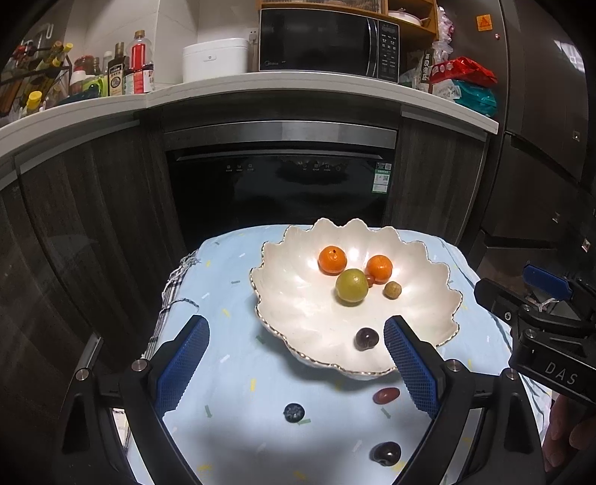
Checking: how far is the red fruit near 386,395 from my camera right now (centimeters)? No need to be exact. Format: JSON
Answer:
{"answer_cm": 20}
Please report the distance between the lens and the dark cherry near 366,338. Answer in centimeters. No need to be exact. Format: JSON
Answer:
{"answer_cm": 25}
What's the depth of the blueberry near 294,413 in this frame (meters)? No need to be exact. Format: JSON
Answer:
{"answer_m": 0.18}
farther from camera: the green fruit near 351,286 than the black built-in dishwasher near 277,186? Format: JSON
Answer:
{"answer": false}
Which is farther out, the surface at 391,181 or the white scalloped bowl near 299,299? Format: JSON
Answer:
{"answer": "surface at 391,181"}
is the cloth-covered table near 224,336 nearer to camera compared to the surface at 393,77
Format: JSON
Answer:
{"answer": true}
